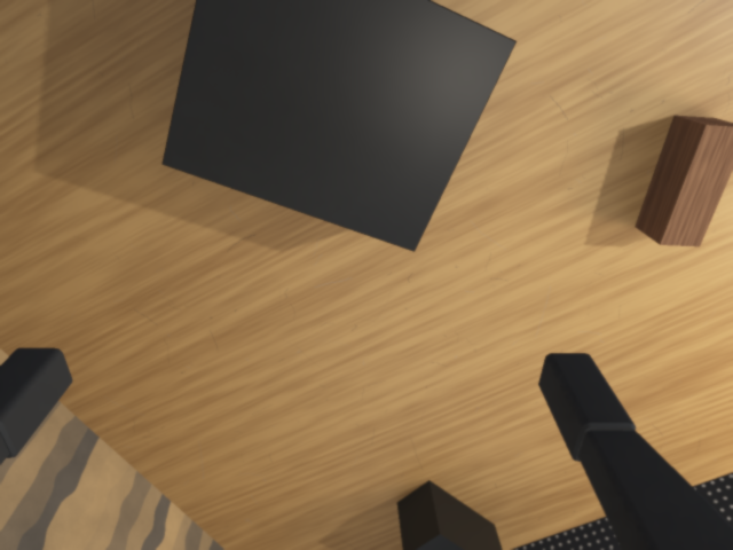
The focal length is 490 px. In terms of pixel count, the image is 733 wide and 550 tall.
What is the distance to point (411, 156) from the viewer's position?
0.308 m

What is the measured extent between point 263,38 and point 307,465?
16.94 inches

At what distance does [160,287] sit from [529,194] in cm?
32.1

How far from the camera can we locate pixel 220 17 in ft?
0.873

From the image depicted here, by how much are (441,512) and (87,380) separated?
38.5 centimetres

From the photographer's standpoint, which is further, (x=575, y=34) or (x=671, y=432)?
(x=671, y=432)

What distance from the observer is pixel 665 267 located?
0.439 meters

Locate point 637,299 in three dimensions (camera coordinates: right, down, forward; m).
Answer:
(0.252, 0.023, 0.454)

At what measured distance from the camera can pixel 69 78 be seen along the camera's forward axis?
34.0 centimetres

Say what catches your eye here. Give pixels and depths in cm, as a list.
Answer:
- block (687, 181): 36.1 cm
- box (333, 105): 29.1 cm

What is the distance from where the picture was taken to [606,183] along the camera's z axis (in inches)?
15.67

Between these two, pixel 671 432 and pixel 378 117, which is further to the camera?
pixel 671 432

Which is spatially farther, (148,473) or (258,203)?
(148,473)

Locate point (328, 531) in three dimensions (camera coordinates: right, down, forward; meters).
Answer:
(-0.046, 0.309, 0.590)

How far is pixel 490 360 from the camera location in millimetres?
479

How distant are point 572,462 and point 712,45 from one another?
430mm

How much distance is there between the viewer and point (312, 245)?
1.346ft

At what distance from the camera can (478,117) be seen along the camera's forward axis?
0.979ft
